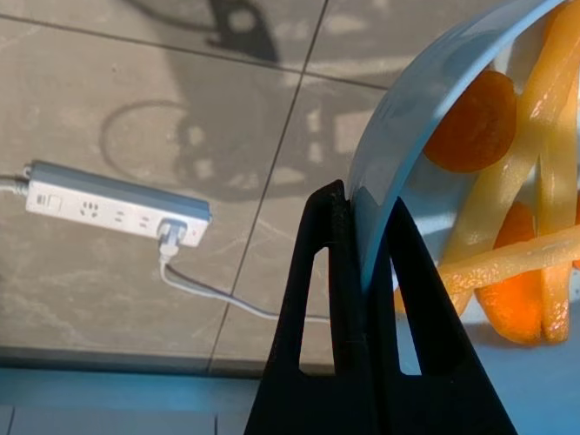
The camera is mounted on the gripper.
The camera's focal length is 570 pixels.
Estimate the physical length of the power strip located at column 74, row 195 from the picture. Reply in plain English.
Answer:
Measured end to end, the power strip located at column 74, row 195 is approximately 0.21 m.
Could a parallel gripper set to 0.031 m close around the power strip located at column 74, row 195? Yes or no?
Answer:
No
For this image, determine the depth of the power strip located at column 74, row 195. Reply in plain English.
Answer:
The camera's distance to the power strip located at column 74, row 195 comes out to 0.65 m.
